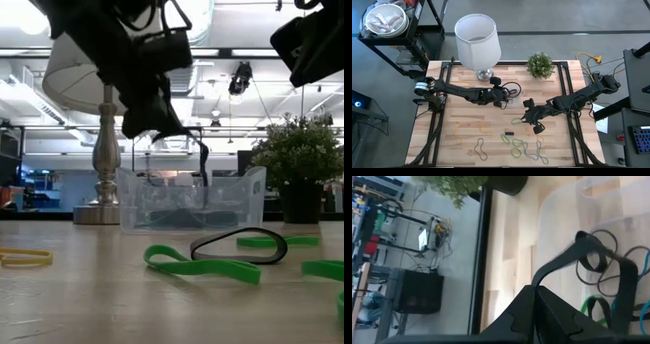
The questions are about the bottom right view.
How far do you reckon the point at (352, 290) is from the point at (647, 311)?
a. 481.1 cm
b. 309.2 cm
b. 309.2 cm
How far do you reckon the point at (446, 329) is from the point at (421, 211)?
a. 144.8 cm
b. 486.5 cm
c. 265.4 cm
c. 265.4 cm
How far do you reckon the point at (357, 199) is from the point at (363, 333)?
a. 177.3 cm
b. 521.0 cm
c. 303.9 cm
a. 177.3 cm
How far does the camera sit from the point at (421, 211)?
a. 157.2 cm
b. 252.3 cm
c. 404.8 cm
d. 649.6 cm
c. 404.8 cm
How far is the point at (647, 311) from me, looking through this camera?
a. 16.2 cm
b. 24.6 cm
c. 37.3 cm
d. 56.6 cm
a. 16.2 cm
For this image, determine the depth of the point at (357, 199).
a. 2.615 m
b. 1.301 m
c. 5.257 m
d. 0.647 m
a. 2.615 m
